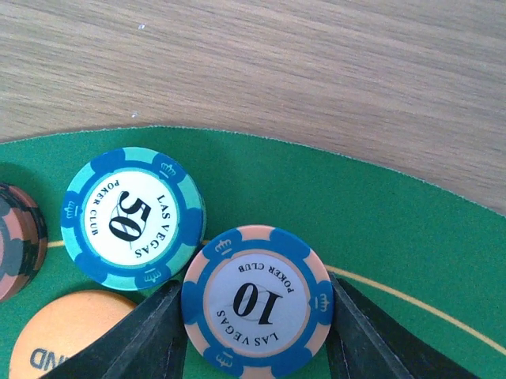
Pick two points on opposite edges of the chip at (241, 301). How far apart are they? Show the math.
Real span ~ 3.9 cm
Edges: (182, 301), (332, 301)
Span in the image = 332 - 182 = 150 px
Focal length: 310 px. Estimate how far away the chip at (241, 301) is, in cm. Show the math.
Distance = focal length * real span / span in the image = 310 * 3.9 / 150 = 8.1 cm
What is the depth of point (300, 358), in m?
0.079
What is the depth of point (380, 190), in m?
0.098
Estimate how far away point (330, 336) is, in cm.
9.1
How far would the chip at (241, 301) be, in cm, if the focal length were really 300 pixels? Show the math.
Distance = focal length * real span / span in the image = 300 * 3.9 / 150 = 7.8 cm
